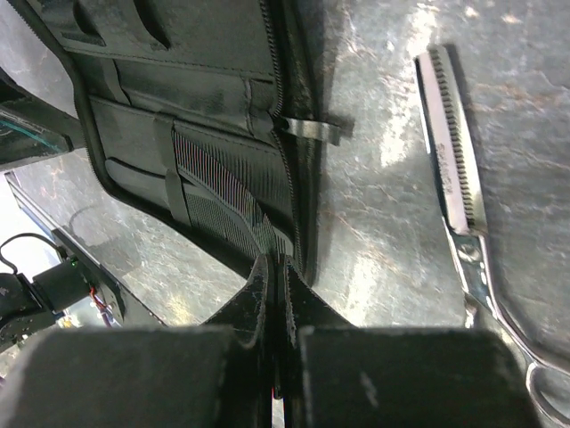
How far does the surface at (395, 36) lie from the point of view of this shot (inches)?
Answer: 4.5 inches
Judging from the image, how far is the surface at (375, 259) from the surface at (96, 293) (inches)?
Answer: 19.8 inches
Estimate how far the surface at (200, 226) lies from the surface at (395, 36) in the physical scene. (Unit: inches)
Answer: 6.5 inches
Next: depth of the surface at (83, 157) minus depth of the surface at (200, 226). (Unit: inches)
Answer: 4.5 inches
Out of the surface at (375, 259) and the surface at (430, 94), which one is the farther away?
Answer: the surface at (375, 259)
How do the surface at (347, 163) and the surface at (96, 293) compare, which is closer to the camera?
Answer: the surface at (347, 163)
